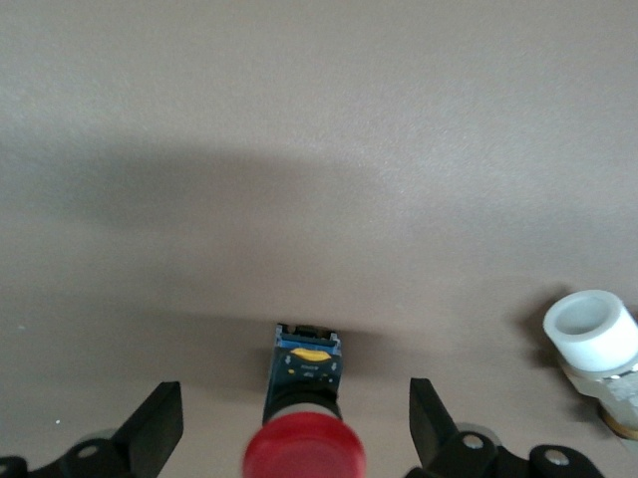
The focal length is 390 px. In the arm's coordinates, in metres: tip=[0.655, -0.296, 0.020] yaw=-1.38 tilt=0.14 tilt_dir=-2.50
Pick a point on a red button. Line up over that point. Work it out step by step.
Red button: at (303, 460)
Going straight down, the gripper lands at: (297, 353)
Gap right in the image ≈ 0.002 m
Gap up in the image ≈ 0.008 m (measured parallel to the ground, though from here the point appears below the landing spot)
Image right, in the arm's axes = (cos(yaw), sin(yaw)) = (cos(-1.38), sin(-1.38)) = (0.190, -0.982)
Image up, in the arm's axes = (-sin(yaw), cos(yaw)) = (0.982, 0.190)
Move = gap right * image right + gap up * image up = 0.002 * (0.190, -0.982) + 0.008 * (0.982, 0.190) = (0.008, 0.000) m
Target = tip + move = (0.655, -0.296) + (0.008, 0.000) = (0.663, -0.296) m
Distance to move = sqrt(0.008^2 + 0.000^2) = 0.008 m
Lined up before the move (within 0.02 m)? 0.008 < 0.02, so yes
